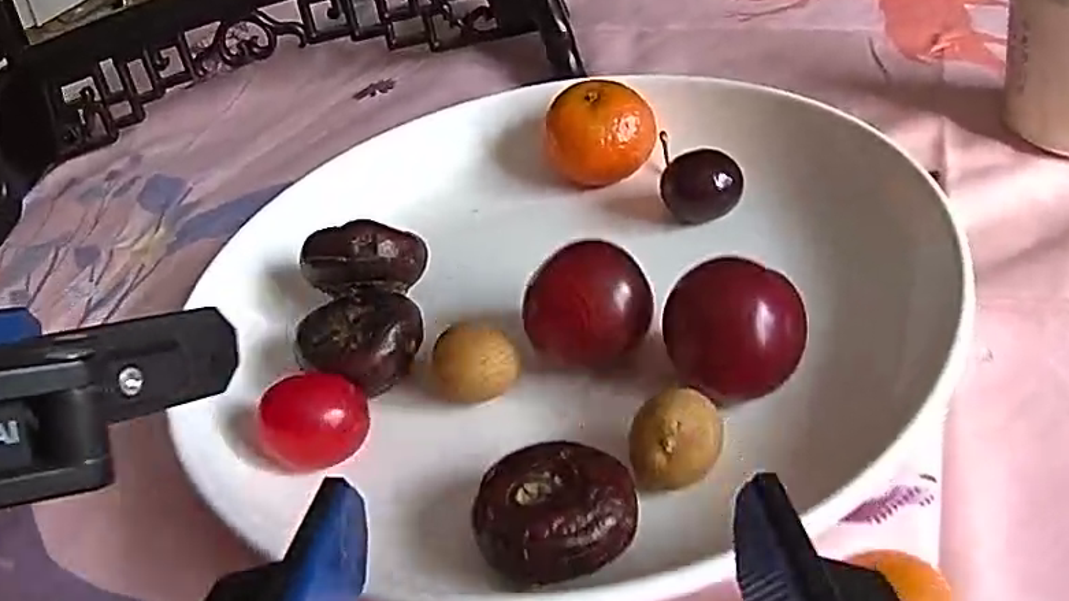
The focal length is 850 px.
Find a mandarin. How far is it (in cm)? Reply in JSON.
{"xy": [598, 133], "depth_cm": 32.6}
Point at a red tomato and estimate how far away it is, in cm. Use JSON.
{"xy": [311, 420], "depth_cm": 22.6}
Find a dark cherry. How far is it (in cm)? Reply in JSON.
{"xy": [702, 186], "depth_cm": 29.8}
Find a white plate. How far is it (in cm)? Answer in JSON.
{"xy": [936, 263], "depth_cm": 23.3}
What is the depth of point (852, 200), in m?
0.28
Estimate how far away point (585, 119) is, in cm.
32.7
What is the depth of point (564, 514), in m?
0.19
